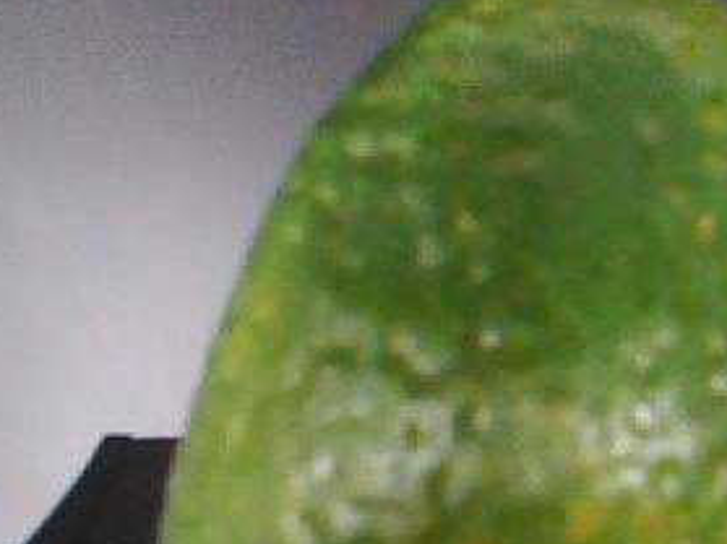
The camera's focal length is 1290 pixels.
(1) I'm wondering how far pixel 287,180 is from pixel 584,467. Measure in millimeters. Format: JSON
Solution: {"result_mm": 31}
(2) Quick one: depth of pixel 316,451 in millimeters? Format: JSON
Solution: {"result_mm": 79}
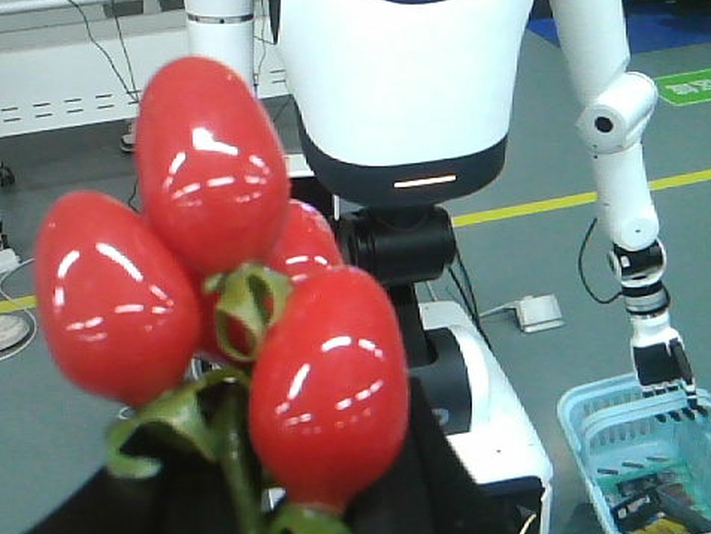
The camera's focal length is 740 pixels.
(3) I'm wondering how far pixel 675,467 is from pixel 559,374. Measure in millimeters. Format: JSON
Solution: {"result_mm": 403}
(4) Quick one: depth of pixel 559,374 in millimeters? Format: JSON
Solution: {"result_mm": 1875}
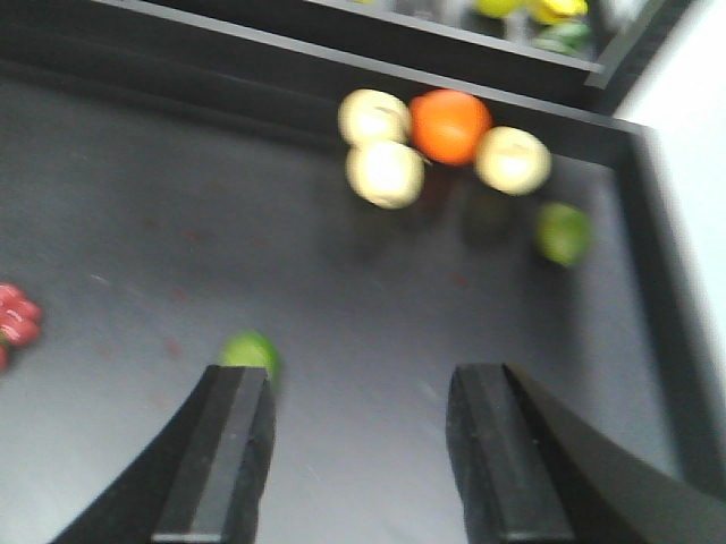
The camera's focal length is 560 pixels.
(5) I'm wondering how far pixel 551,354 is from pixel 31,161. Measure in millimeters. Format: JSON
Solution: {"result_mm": 647}
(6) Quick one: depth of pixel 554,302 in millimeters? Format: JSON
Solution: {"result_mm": 682}
